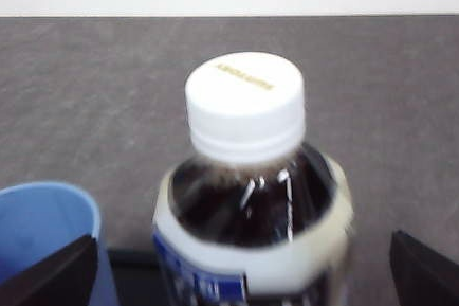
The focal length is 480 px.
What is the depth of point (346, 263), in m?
0.140
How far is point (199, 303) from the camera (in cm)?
13.5
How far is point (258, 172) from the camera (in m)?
0.123
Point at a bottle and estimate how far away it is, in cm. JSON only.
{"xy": [252, 222], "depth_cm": 12.3}
